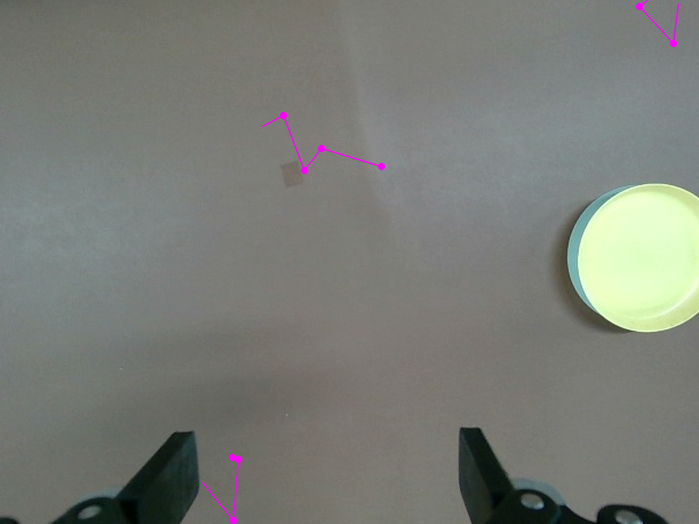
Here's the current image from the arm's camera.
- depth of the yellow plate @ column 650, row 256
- 56.4 centimetres
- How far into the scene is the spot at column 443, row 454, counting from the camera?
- 59.0 centimetres
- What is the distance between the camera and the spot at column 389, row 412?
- 58.7 centimetres
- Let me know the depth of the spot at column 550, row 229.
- 57.0 centimetres
